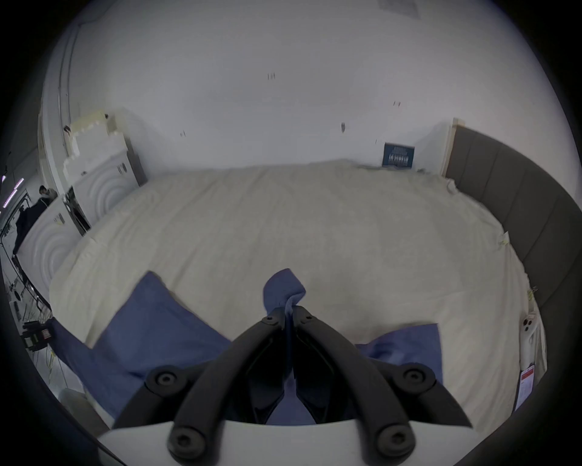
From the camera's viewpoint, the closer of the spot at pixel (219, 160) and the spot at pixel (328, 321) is the spot at pixel (328, 321).
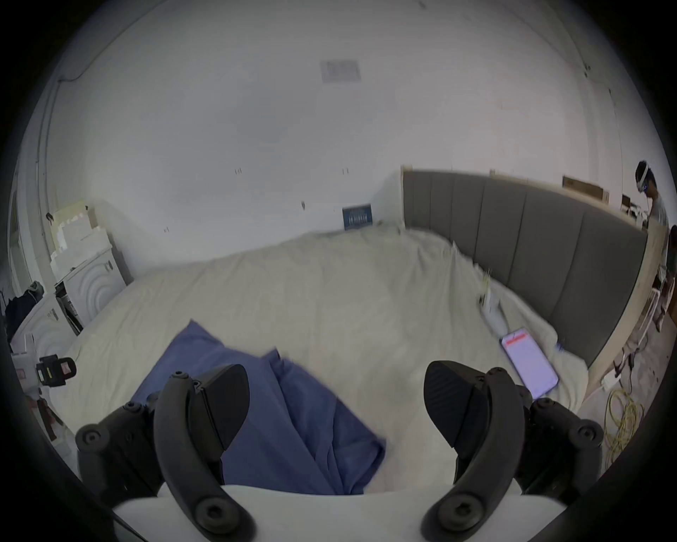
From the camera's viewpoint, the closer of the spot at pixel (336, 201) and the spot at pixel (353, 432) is the spot at pixel (353, 432).
